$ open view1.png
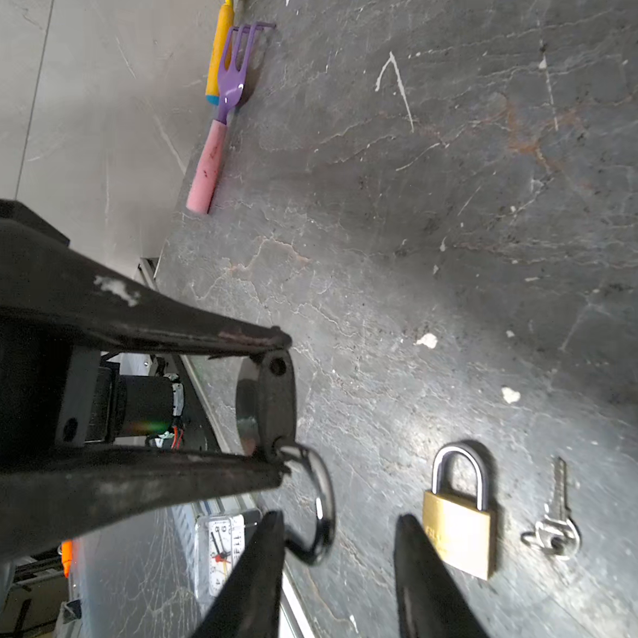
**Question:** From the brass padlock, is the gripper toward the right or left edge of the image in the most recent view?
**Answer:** Left.

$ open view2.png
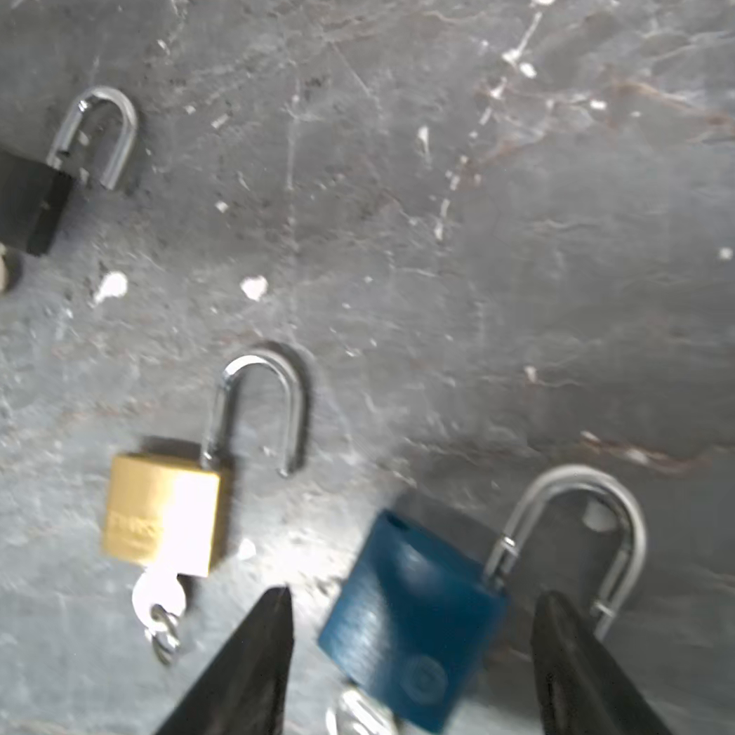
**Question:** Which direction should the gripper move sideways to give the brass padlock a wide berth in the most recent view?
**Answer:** Right.

